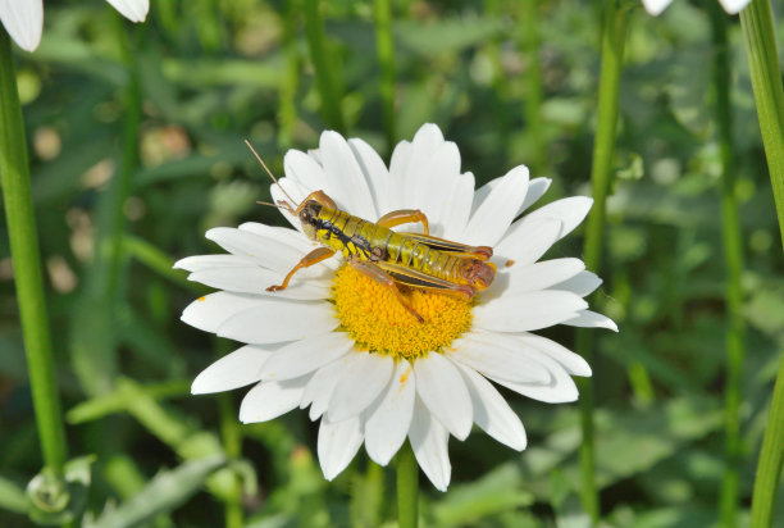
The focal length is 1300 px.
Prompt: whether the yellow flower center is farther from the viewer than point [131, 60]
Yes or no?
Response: No.

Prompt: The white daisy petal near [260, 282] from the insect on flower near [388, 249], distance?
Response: Somewhere around 2.1 cm.

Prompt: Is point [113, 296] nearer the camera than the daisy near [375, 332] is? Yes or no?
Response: No.

